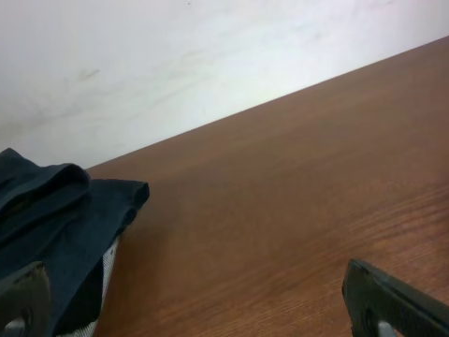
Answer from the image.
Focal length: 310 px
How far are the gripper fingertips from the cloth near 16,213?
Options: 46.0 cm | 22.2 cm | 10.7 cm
22.2 cm

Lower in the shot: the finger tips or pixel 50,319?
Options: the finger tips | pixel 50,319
pixel 50,319

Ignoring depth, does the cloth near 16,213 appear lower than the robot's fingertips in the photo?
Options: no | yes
no

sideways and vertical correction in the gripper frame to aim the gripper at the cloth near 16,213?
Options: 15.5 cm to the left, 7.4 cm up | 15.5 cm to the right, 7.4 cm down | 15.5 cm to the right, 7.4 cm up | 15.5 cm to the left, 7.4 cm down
15.5 cm to the left, 7.4 cm down

